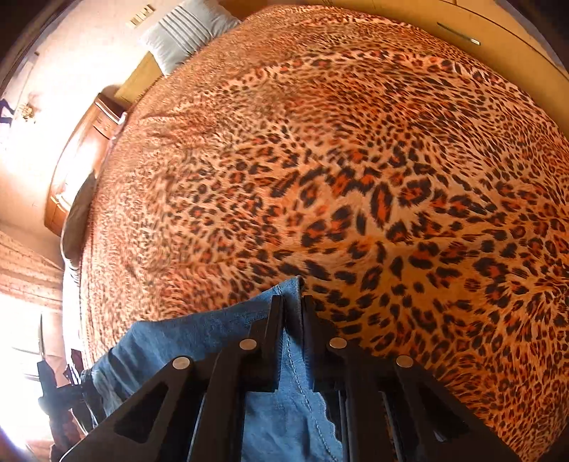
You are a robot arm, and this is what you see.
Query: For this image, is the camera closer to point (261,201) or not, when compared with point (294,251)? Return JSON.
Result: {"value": false}
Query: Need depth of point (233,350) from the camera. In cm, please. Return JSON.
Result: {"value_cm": 7.1}
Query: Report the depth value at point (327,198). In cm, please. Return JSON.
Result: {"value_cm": 16.5}
